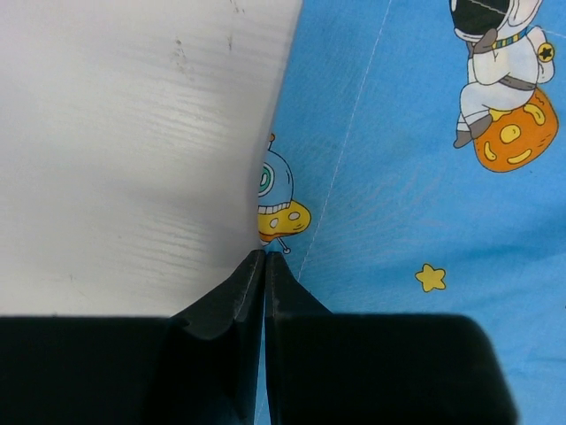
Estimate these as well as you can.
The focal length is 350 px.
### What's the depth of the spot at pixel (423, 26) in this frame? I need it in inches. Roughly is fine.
~5in

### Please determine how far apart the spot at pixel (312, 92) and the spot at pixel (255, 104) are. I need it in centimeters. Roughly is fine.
~2cm

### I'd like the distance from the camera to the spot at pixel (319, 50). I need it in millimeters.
~120mm

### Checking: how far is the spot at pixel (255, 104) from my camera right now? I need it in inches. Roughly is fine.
~5in

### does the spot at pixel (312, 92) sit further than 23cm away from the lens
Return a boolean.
False

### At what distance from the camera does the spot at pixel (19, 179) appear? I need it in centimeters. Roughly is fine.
~13cm

